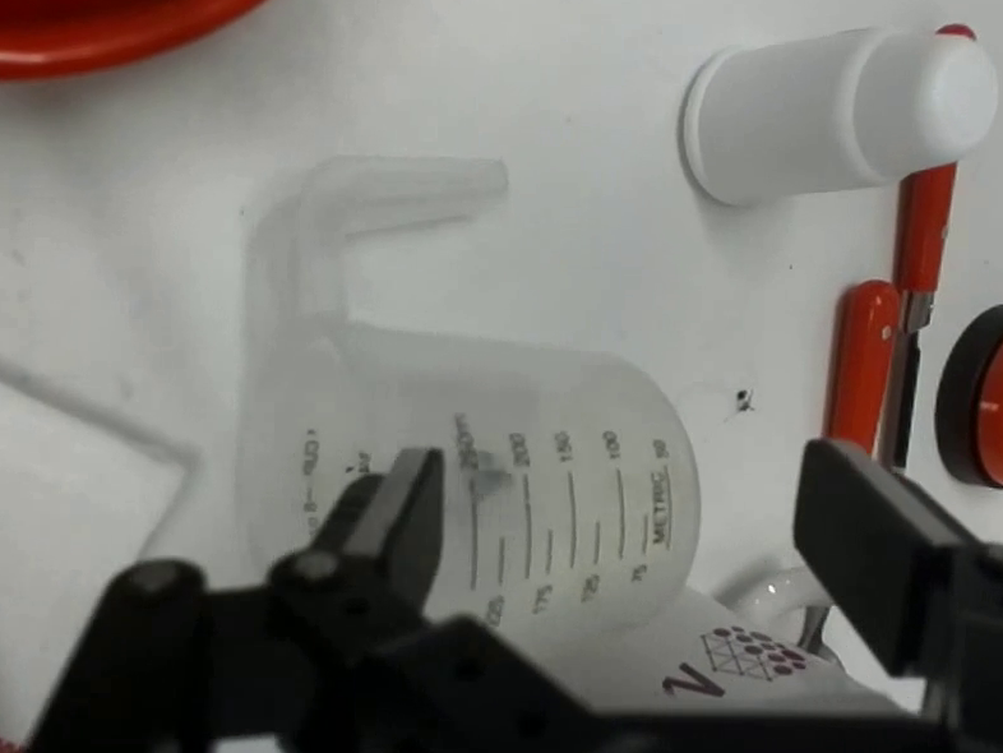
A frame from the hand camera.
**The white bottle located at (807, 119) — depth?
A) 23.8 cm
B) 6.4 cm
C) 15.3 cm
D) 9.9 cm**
A

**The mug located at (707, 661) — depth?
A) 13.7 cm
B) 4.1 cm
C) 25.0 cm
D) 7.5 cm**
C

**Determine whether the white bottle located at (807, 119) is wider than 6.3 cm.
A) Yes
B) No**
B

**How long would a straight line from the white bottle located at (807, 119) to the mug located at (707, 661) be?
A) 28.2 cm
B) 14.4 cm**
B

